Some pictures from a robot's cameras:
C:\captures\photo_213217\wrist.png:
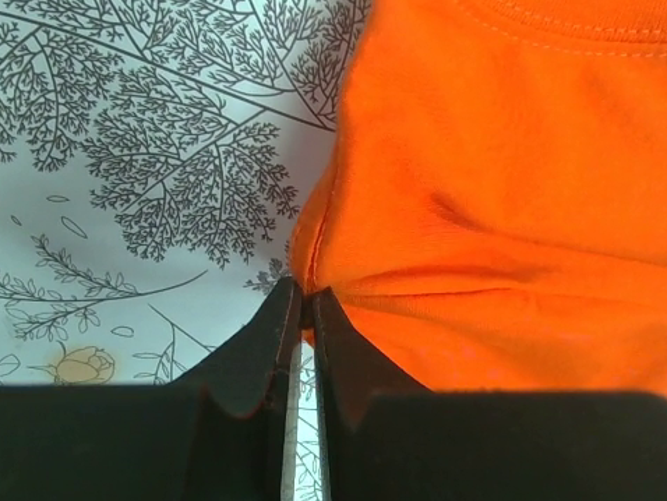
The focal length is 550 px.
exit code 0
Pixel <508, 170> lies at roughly 0.16 m from the camera.
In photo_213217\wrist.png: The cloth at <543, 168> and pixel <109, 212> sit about 0.13 m from each other.
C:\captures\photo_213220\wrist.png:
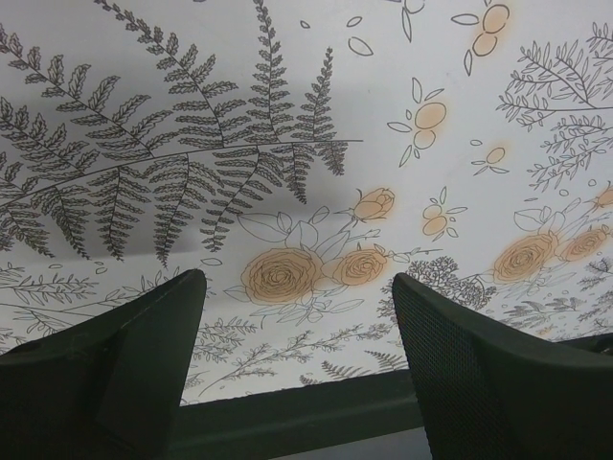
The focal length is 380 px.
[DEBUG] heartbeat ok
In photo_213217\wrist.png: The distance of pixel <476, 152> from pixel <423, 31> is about 0.04 m.
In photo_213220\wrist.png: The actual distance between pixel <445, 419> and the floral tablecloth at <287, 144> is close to 0.10 m.
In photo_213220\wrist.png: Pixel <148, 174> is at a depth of 0.14 m.
